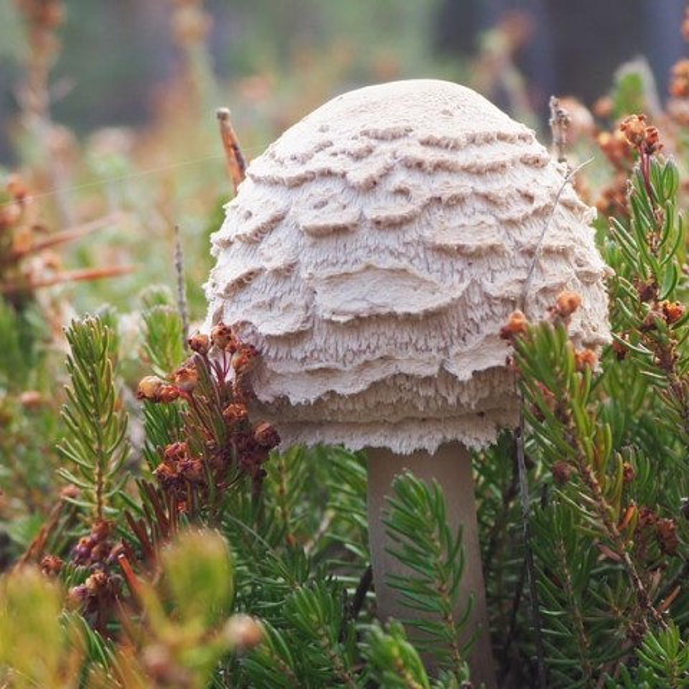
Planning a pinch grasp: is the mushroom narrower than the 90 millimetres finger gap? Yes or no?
Yes.
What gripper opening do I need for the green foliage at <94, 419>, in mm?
Around 12 millimetres.
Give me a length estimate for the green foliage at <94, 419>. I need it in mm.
Around 38 millimetres.
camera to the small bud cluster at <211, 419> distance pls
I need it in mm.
Around 262 millimetres.
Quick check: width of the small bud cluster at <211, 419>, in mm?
Around 26 millimetres.
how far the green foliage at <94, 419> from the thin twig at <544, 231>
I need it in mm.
Around 91 millimetres.
